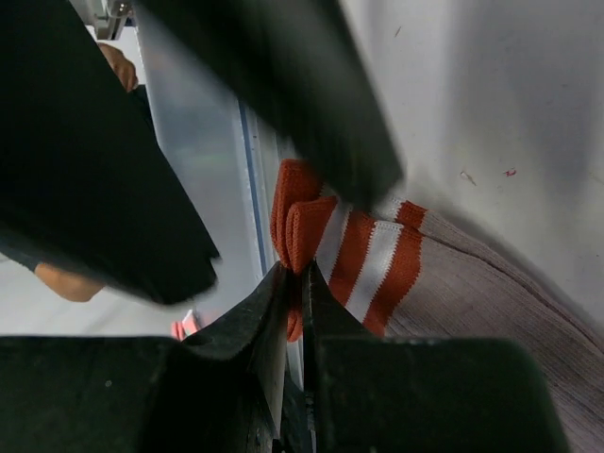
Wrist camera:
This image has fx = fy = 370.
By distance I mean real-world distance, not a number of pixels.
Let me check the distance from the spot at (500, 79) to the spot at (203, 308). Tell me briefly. About 62.3 cm, straight-line.
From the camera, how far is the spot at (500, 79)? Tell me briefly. Estimated at 10.3 cm.
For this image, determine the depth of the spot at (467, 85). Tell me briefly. About 11.2 cm.
